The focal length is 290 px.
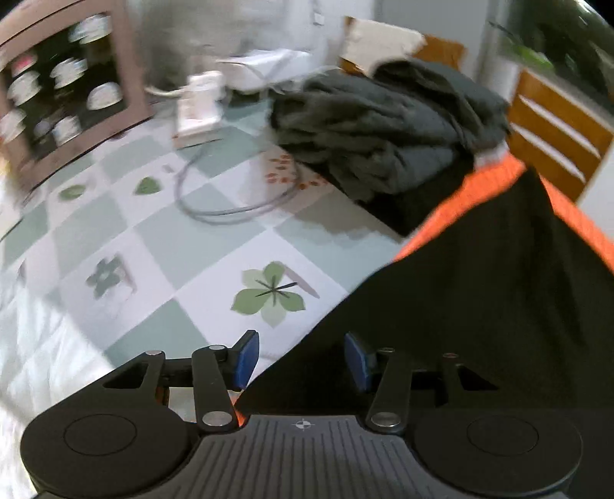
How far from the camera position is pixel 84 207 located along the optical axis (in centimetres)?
26.9

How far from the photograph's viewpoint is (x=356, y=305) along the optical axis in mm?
185

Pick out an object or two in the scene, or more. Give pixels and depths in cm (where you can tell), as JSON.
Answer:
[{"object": "brown box", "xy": [65, 96]}, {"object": "checked leaf-print cover", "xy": [192, 250], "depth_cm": 23.1}, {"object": "white cable", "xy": [233, 212]}]

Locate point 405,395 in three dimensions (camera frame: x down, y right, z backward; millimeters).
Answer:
(34, 27, -69)

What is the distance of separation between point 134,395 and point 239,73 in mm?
454

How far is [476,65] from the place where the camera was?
0.752 metres

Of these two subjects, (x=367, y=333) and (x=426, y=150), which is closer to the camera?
(x=367, y=333)

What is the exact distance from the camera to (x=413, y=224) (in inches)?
9.69

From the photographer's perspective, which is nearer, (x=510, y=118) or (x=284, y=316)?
(x=284, y=316)

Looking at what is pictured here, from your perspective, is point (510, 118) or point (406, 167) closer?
point (406, 167)

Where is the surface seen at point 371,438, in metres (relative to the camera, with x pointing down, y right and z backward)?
(0.037, 0.015, -0.054)

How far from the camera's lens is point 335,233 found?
24.4 cm

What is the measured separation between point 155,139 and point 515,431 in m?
0.459

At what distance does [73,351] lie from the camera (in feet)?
0.487

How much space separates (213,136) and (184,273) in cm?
22.2

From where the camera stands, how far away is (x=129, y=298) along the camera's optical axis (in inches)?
7.93

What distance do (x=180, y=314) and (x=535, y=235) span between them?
0.325m

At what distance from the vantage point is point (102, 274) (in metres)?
0.214
